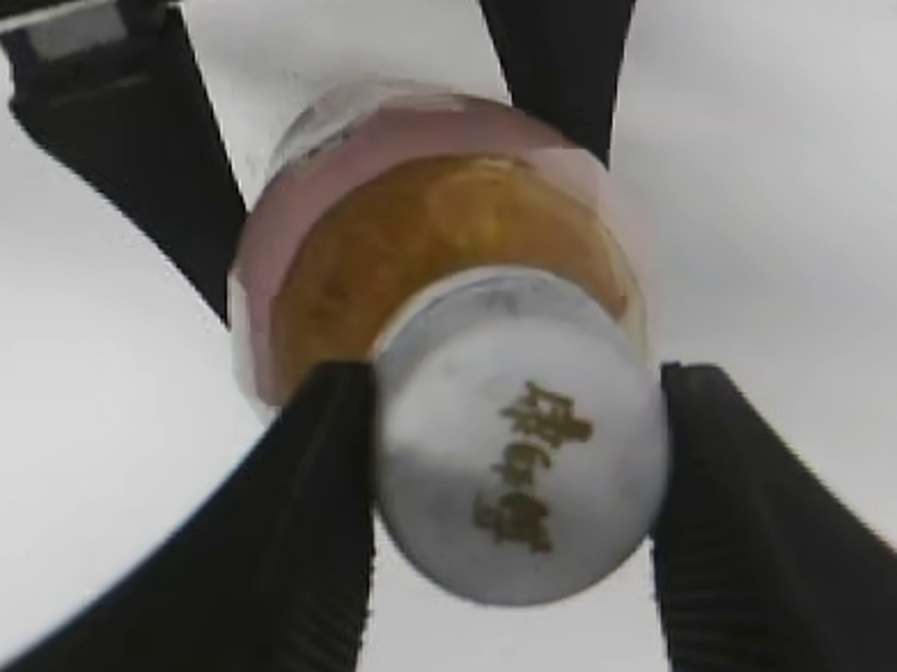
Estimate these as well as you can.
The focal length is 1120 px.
Is the white cap seen at (x=519, y=480) less than 2.2 cm from where the fingers end? Answer: Yes.
